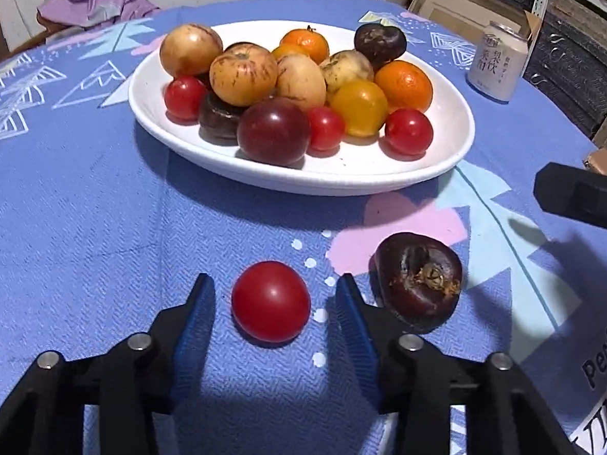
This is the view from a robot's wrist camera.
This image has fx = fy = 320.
Please say whether the fruit at 268,297 is narrow enough for gripper fingers that open to 0.6 inches. Write 1 for yes and 0 for no.
Answer:
0
To get the plate at 308,177 onto the fruit at 268,297, is the required image direction down or up?
Answer:
down
